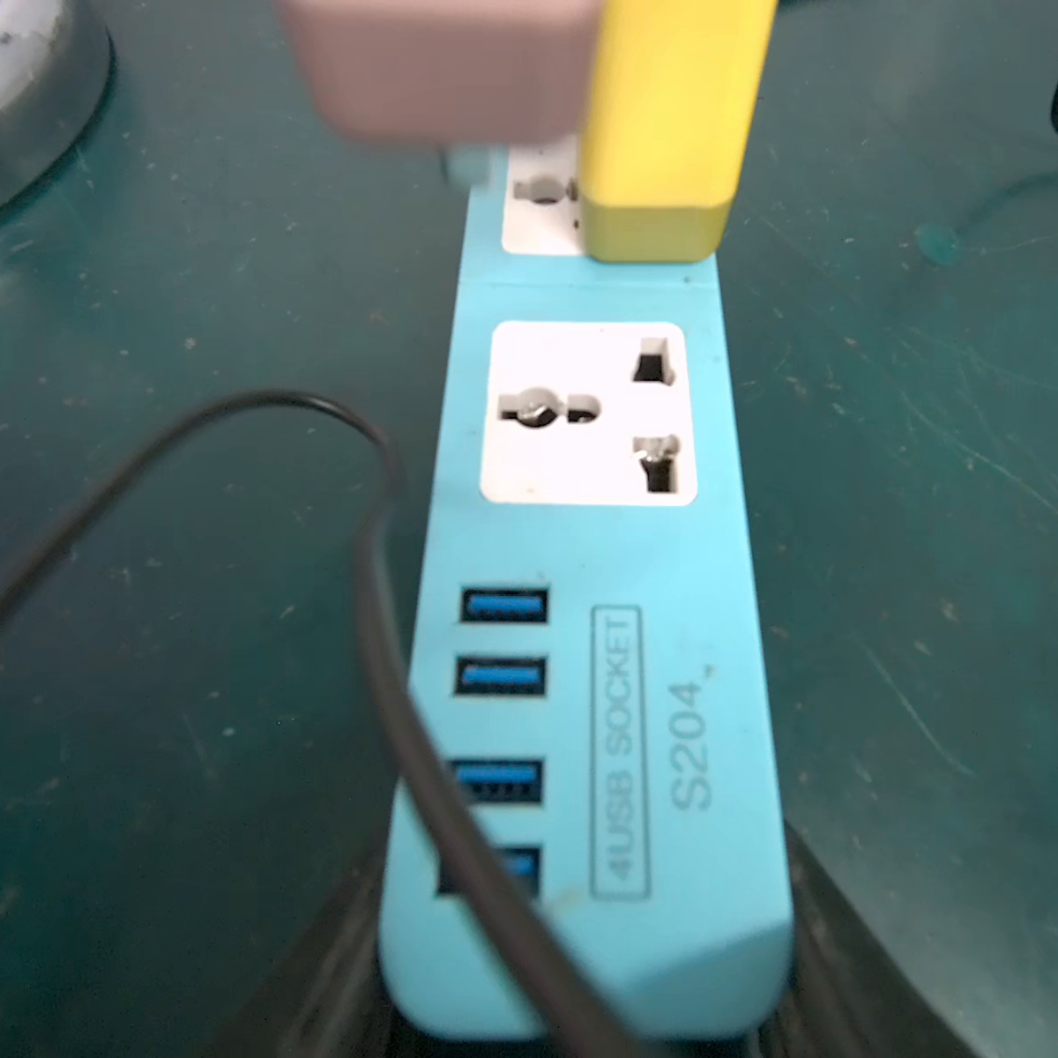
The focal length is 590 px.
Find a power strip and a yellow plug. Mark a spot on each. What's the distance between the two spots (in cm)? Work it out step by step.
Power strip: at (587, 677), depth: about 7.6 cm
Yellow plug: at (681, 53), depth: about 7.9 cm
Gap in the image plane: about 7.8 cm
Depth gap = 7.9 - 7.6 = 0.3 cm
Straight-line distance = sqrt(gap in the image plane^2 + depth gap^2) = sqrt(7.8^2 + 0.3^2) = 7.8 cm
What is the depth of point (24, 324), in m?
0.126
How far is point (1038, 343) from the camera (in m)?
0.140
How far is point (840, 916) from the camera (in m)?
0.068
